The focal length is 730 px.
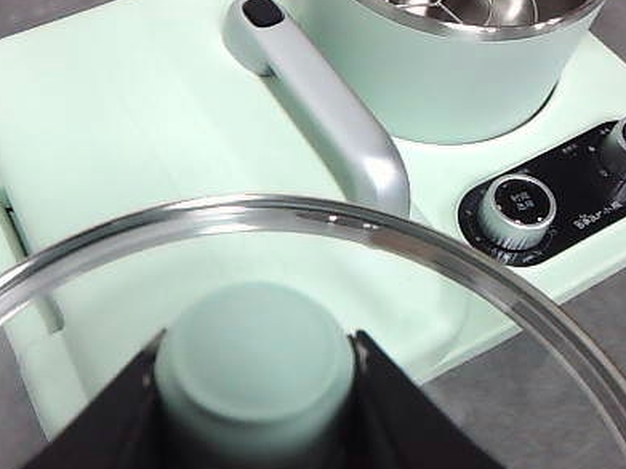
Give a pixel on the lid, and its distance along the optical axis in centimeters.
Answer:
(263, 354), 10.6 centimeters

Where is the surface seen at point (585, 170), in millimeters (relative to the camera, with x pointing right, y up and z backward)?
(144, 34, -398)

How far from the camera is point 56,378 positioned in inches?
6.91

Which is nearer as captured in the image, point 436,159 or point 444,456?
point 444,456

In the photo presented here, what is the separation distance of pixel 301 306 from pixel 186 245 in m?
0.08

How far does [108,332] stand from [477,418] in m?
0.23

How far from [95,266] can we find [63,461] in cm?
9.5

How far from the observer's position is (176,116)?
358 mm

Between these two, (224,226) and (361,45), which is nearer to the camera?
(224,226)

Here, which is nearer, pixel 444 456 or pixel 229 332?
pixel 444 456

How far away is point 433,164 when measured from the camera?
395 millimetres

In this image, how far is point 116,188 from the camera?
33.5cm

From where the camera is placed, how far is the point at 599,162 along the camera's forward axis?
15.77 inches

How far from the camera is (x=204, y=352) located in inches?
4.15

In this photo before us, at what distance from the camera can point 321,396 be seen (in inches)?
4.01

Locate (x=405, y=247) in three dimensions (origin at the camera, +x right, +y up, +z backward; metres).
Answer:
(0.023, -0.003, -0.188)

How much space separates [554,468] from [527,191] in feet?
0.42

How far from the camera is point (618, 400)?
156 millimetres
